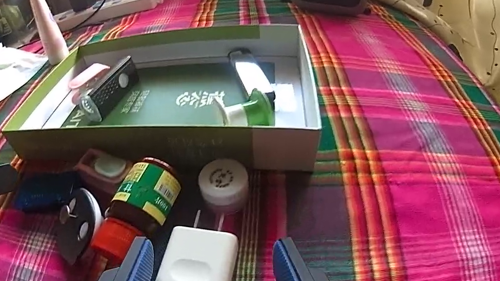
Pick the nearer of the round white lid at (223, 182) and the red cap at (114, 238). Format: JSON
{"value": "red cap"}
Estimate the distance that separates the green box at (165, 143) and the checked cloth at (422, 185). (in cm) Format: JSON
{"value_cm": 16.8}
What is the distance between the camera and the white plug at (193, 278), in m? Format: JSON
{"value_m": 0.120}
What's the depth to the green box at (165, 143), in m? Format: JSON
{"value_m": 0.171}
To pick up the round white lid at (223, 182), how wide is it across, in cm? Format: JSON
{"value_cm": 2.7}
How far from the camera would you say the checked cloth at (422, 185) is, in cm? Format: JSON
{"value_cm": 15.0}
